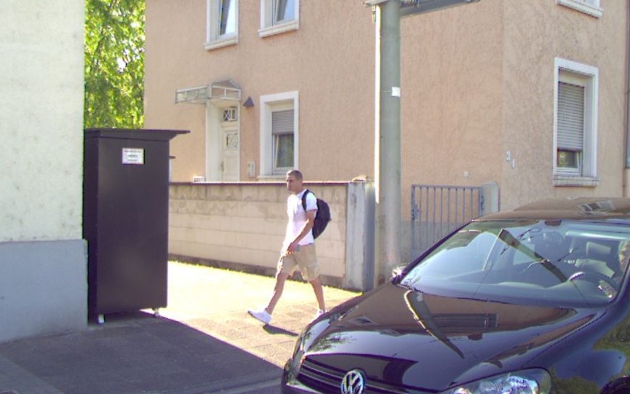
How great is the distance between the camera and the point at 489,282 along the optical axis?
18.0 feet

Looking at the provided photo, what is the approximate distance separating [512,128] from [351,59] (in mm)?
3831

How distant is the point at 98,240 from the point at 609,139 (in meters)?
11.3

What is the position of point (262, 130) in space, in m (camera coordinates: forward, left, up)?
(16.85, 1.24, 1.48)

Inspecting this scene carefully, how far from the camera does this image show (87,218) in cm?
744

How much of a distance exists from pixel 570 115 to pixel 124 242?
9897 millimetres

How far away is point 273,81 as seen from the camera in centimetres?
1656

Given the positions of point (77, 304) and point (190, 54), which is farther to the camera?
point (190, 54)

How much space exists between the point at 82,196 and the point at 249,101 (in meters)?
10.4

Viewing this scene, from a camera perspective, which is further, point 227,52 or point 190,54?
point 190,54

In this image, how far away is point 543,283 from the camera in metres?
5.42

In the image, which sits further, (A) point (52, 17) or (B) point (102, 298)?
(B) point (102, 298)

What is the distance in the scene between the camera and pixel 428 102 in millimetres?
13478

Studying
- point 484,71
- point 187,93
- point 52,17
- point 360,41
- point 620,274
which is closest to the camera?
point 620,274

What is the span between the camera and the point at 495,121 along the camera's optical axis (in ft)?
40.9

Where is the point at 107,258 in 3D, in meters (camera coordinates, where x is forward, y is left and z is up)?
(7.29, 2.14, -0.61)

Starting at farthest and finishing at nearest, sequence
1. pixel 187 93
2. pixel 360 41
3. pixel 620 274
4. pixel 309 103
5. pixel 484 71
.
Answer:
pixel 187 93 → pixel 309 103 → pixel 360 41 → pixel 484 71 → pixel 620 274

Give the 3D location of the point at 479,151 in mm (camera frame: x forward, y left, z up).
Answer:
(12698, -2822, 752)

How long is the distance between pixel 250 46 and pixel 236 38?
0.60 meters

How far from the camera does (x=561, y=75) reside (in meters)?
14.0

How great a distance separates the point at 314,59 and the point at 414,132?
313 cm

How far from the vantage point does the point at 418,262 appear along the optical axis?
485 cm

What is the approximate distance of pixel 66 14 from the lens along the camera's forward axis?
6.92m
